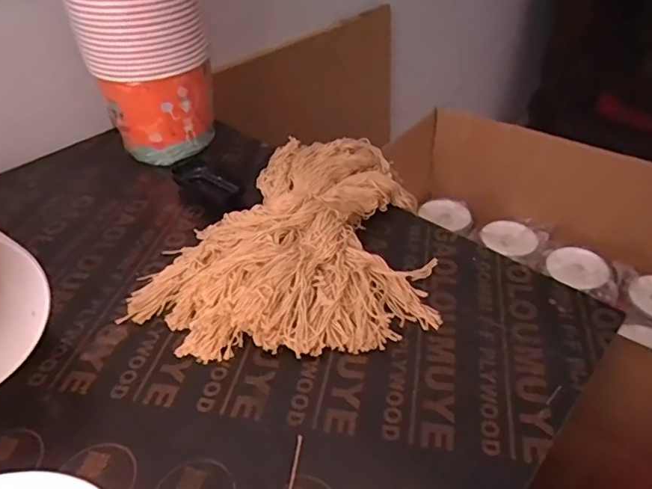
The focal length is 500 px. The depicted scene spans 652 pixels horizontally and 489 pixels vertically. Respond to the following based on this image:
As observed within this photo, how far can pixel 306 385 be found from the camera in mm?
457

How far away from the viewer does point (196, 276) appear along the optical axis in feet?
1.777

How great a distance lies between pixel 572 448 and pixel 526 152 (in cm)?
61.2

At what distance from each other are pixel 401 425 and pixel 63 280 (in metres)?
0.411

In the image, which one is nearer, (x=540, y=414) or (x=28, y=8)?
(x=540, y=414)

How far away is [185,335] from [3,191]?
40.3 centimetres

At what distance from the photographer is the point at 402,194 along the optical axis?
65.7 cm

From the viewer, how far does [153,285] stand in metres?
0.556

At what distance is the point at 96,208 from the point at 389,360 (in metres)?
0.456

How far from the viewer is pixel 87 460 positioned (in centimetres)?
41.7

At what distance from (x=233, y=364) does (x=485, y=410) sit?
0.766 ft

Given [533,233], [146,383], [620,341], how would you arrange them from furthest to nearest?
[533,233], [620,341], [146,383]

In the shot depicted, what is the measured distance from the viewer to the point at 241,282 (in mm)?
505

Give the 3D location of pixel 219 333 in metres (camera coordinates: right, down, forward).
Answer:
(-0.103, 0.087, 0.495)

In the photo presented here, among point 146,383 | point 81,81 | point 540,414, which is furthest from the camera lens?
point 81,81

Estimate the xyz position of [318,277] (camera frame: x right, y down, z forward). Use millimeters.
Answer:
(-8, 34, 518)

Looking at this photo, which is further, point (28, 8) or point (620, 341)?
point (28, 8)

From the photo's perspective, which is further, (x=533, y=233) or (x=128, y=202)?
(x=533, y=233)

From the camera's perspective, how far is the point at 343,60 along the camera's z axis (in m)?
1.556

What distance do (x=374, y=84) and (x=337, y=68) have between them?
13.8cm

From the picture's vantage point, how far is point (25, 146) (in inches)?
31.19

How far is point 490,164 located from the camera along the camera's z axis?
1179 mm

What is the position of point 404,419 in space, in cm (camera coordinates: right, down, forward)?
(6.8, 15.0, 42.6)
